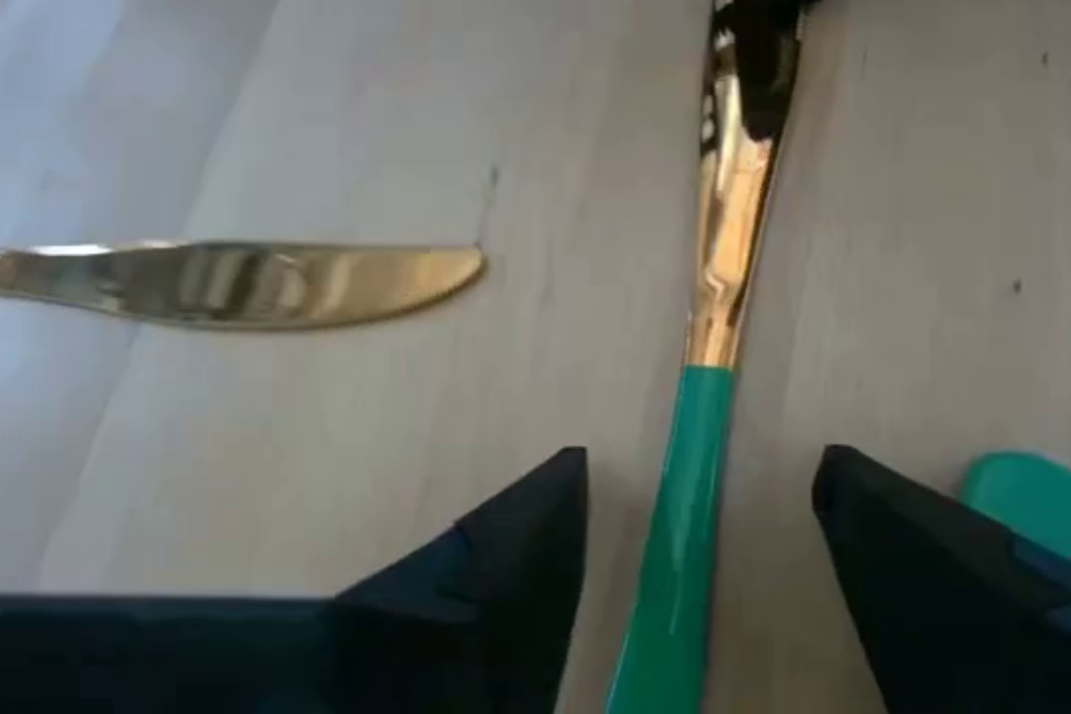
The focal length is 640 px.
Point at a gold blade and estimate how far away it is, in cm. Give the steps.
Position in the image: (213, 286)
Opposite edges: (235, 242), (235, 328)
Apparent size = 328 - 242 = 86 px
Physical size ~ 1.6 cm
Distance from the camera = focal length * physical size / apparent size = 640 * 1.6 / 86 = 11.9 cm
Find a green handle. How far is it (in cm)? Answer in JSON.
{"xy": [657, 683], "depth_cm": 8.6}
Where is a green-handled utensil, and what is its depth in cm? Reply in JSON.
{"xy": [728, 167], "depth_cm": 9.7}
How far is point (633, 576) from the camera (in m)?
0.090
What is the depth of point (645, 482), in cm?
9.2
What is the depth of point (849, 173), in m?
0.094
